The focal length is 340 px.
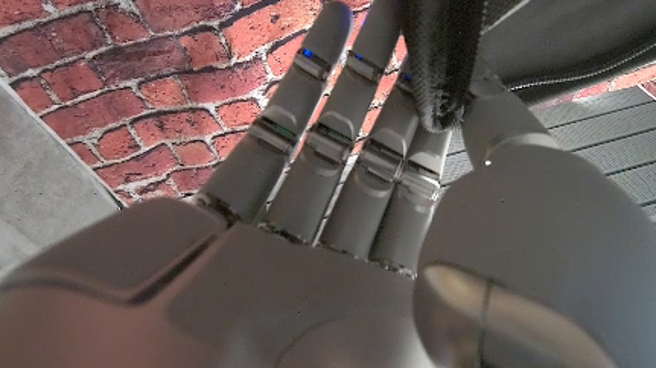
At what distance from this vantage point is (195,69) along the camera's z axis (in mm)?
688

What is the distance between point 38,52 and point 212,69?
1.004ft

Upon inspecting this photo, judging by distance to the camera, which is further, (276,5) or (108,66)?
(108,66)

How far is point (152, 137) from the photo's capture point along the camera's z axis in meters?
0.814

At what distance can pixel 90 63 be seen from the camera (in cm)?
71.7

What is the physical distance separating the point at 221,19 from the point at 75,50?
0.299 meters

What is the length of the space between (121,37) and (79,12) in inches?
2.67

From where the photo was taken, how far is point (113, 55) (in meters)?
0.705

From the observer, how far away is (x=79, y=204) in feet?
2.725

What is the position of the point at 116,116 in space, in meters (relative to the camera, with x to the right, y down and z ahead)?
(-0.430, -0.133, 0.780)

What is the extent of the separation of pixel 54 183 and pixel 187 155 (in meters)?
0.244

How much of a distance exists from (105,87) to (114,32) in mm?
115

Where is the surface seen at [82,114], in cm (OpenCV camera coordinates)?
(-48.8, -13.3, 77.3)

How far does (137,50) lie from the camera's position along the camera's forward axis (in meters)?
0.691

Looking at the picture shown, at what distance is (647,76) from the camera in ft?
2.496

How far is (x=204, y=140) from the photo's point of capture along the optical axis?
2.620 ft

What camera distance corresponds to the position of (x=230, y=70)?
672mm

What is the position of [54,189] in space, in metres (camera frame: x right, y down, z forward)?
(-0.540, 0.007, 0.782)

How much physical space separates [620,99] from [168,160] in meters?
2.311
